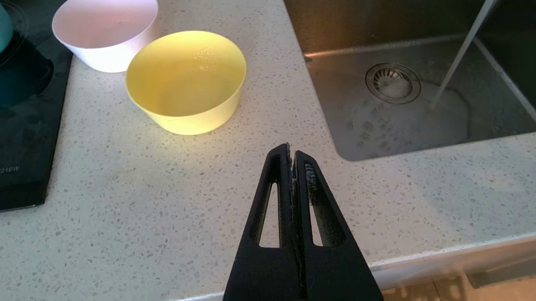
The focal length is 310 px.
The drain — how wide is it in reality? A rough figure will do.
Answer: roughly 11 cm
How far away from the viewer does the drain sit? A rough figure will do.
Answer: roughly 66 cm
